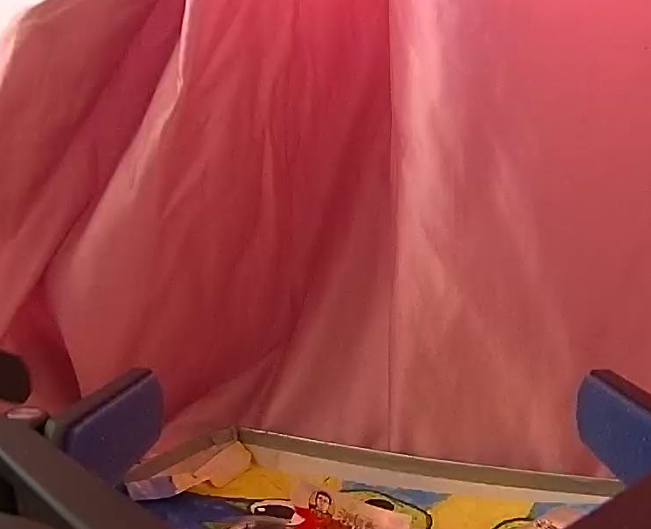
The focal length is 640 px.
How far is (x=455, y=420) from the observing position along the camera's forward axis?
1.540ft

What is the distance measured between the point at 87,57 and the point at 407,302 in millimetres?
331

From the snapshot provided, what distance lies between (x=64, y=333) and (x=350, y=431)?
254 millimetres

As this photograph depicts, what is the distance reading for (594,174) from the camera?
423 millimetres

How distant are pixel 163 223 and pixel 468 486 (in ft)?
1.013

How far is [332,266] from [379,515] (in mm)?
248

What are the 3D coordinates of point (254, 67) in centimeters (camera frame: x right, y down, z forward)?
(-6.2, -16.6, 53.1)

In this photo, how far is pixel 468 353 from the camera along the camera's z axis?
0.456 metres

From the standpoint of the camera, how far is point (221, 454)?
1.762 feet

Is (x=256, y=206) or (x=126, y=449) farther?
(x=256, y=206)

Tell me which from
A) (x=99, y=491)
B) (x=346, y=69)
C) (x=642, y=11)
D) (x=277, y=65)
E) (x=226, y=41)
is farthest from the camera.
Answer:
(x=346, y=69)

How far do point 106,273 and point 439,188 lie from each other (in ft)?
0.868

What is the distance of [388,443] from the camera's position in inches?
20.05

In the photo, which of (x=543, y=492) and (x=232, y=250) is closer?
(x=543, y=492)

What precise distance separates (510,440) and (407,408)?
0.270 ft

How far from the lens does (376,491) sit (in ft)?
1.585

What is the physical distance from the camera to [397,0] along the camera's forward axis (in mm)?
469

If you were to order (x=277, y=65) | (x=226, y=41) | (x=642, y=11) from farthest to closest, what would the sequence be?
1. (x=277, y=65)
2. (x=226, y=41)
3. (x=642, y=11)

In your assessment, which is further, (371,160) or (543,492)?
(371,160)

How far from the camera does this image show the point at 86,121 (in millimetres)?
550

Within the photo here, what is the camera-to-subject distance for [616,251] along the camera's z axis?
42.1 centimetres

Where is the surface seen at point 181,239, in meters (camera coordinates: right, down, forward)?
(-0.118, -0.019, 0.522)

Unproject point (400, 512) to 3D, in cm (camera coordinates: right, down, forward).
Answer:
(5.3, 18.5, 45.3)
